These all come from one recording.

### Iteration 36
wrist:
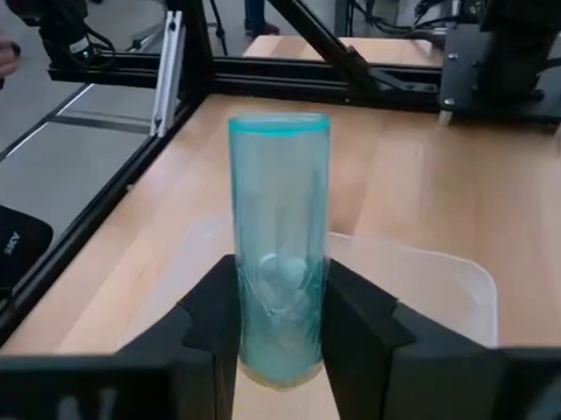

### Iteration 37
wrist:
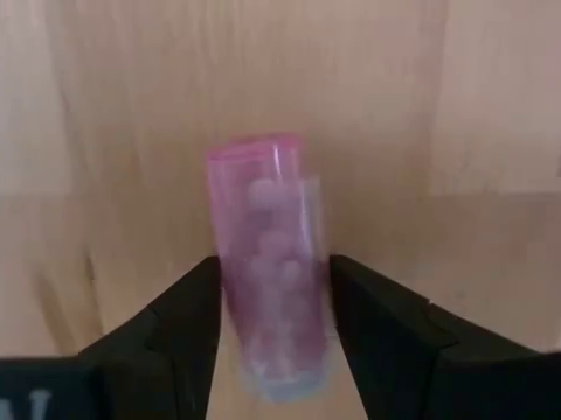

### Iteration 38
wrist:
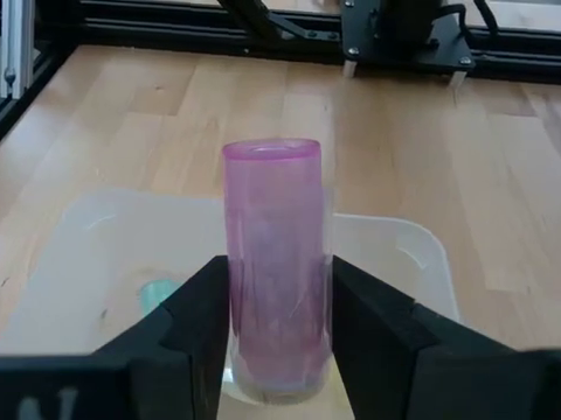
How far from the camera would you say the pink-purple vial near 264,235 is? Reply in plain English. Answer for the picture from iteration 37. The camera sees the pink-purple vial near 264,235 at a depth of 95 mm.
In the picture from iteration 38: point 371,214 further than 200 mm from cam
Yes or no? yes
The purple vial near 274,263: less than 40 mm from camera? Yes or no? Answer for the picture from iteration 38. no
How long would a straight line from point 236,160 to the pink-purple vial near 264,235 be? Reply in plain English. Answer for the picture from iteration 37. The real-world distance between point 236,160 and the pink-purple vial near 264,235 is approximately 20 mm.
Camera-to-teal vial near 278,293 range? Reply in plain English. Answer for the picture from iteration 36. Along the camera's viewing axis, the teal vial near 278,293 is 90 mm out.
